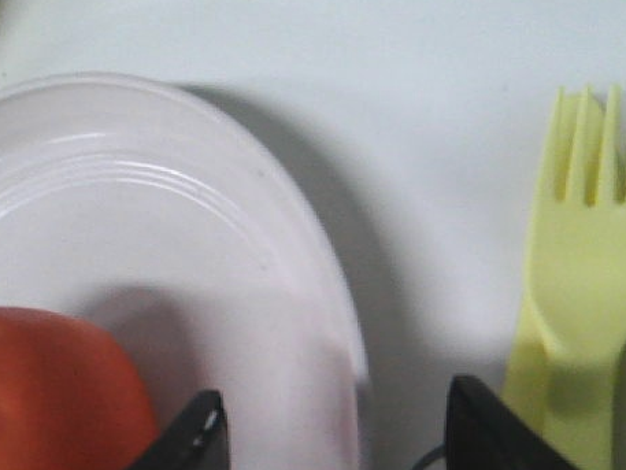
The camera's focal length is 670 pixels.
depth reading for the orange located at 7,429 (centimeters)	12.9
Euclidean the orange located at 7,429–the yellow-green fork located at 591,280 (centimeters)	11.6
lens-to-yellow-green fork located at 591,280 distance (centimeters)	13.0
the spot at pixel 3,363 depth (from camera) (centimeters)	13.4
